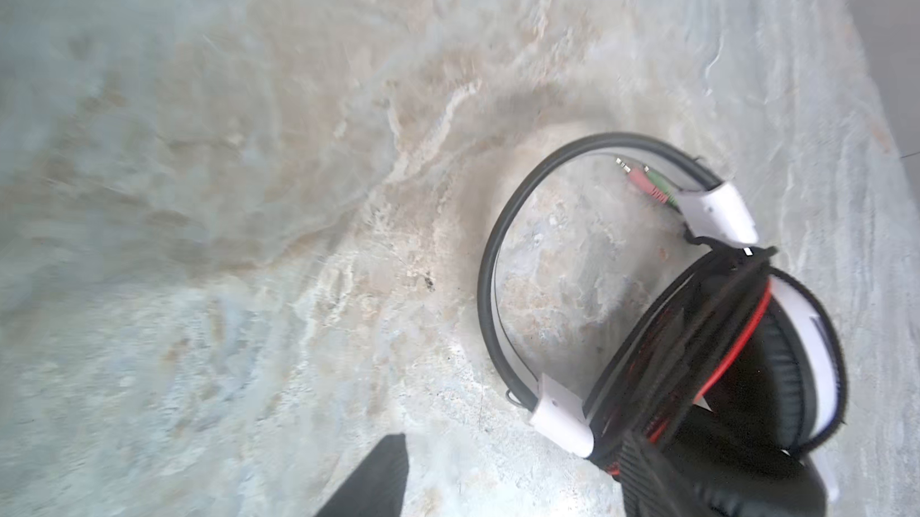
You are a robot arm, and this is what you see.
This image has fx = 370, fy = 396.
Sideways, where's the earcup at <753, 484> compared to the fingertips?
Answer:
right 11.3 cm
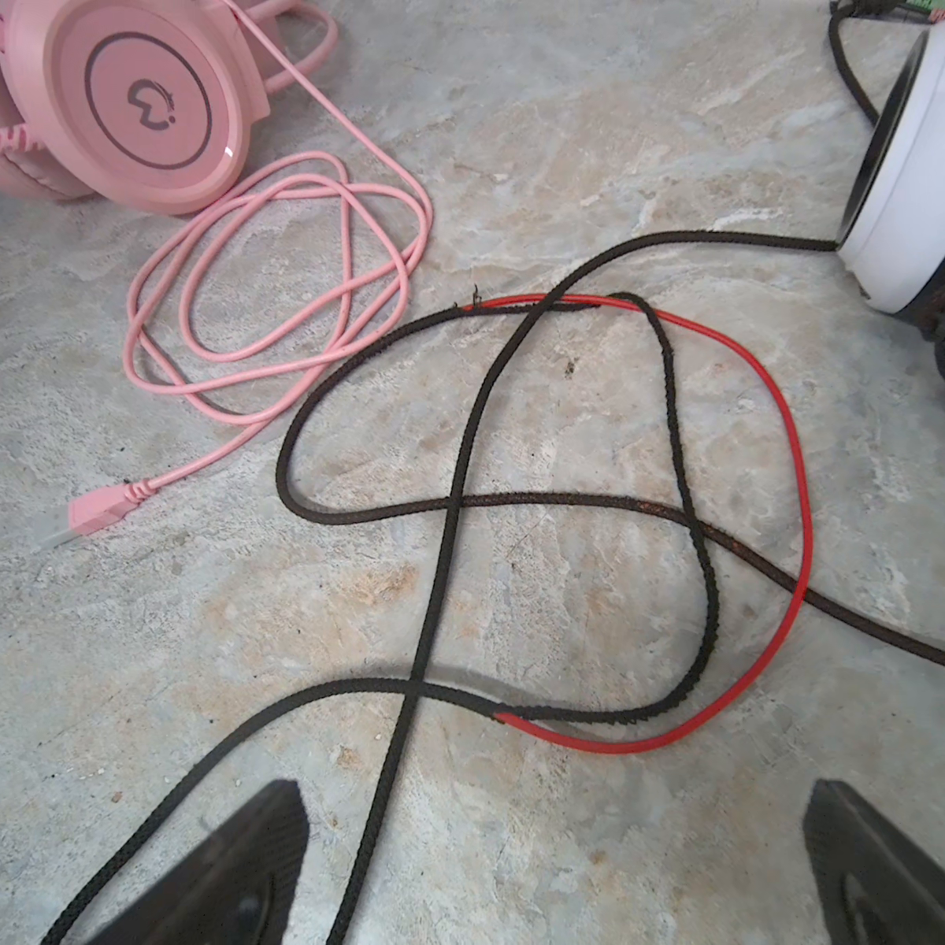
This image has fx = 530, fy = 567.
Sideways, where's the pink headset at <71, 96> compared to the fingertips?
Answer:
left 23.0 cm
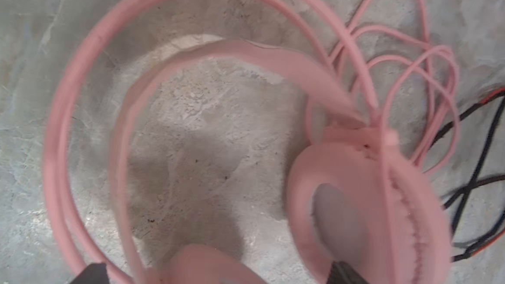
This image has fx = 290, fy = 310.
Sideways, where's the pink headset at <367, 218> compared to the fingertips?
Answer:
right 8.7 cm
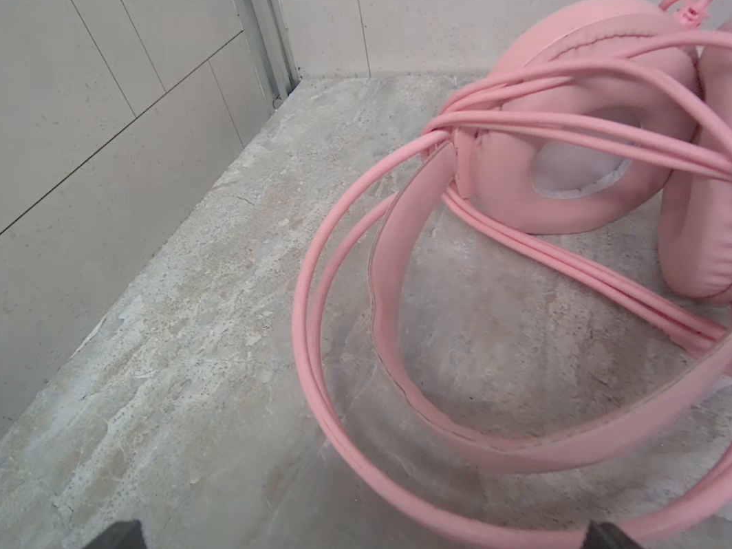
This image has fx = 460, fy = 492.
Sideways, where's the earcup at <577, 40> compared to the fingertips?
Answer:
right 8.8 cm
